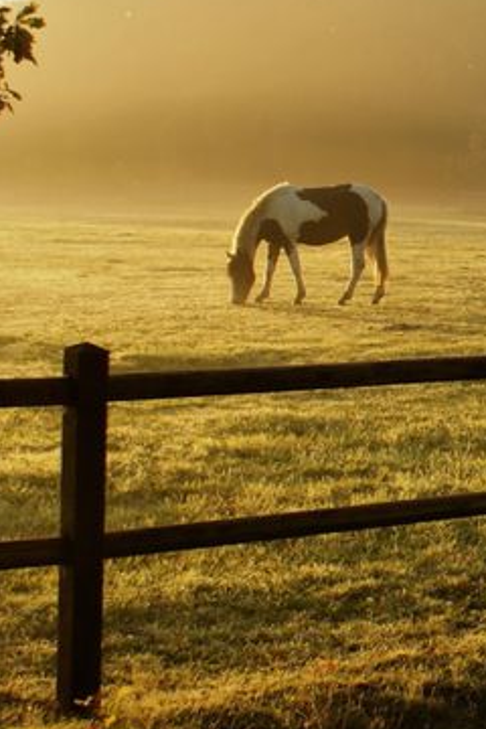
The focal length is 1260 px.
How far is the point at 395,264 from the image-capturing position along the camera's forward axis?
31.6 m

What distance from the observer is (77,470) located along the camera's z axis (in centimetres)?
521

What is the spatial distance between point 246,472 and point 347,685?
5.31 m

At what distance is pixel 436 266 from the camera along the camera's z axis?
30481mm

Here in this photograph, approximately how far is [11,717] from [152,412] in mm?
8138

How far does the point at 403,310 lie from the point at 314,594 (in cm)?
1467

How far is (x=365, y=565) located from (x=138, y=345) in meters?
10.00

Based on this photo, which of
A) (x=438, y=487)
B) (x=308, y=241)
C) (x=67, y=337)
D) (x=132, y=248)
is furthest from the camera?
(x=132, y=248)

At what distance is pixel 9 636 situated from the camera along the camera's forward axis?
722cm

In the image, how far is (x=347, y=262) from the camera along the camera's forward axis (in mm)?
34335

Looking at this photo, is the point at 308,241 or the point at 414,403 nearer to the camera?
the point at 414,403

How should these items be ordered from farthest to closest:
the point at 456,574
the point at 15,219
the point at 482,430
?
the point at 15,219 → the point at 482,430 → the point at 456,574

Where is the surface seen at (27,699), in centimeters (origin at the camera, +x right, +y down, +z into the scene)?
(-100, 155, 610)

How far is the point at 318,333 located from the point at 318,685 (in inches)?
540

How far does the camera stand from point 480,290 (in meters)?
24.9

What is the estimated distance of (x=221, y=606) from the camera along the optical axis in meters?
7.62

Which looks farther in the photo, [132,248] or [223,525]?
[132,248]

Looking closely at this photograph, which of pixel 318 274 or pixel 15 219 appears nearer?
pixel 318 274

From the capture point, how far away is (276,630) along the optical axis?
7.12 m

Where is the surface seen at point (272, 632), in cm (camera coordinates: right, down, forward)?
(17, 147, 708)

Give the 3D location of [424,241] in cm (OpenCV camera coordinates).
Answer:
(568, -383, 3918)

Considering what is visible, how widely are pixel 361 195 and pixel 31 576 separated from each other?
17.7m

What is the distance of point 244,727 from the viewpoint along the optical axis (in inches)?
208
